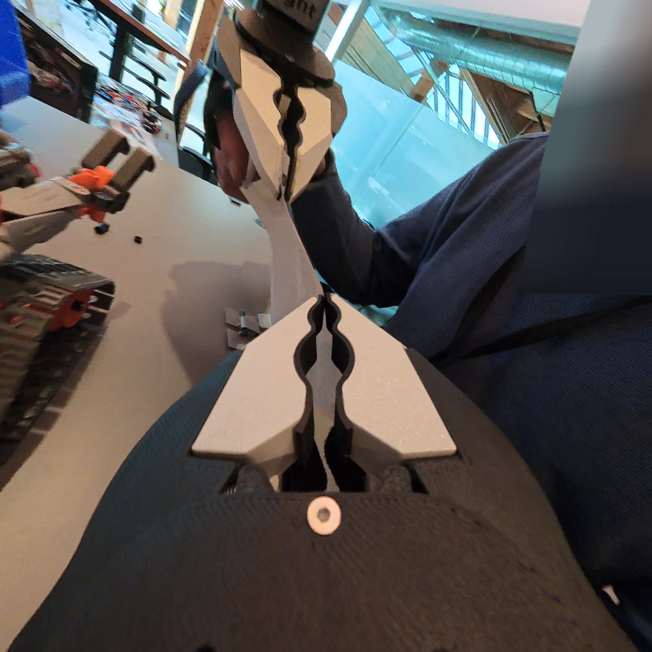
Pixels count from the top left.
From the viewpoint of this photo, the point at (127, 221) is 0.30 metres away.
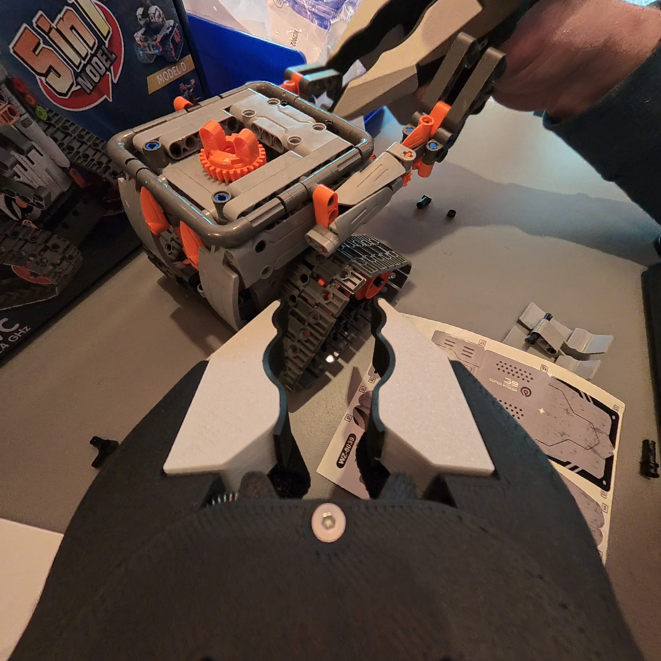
From the viewpoint of this photo, the point at (576, 60) is 0.18 metres away.
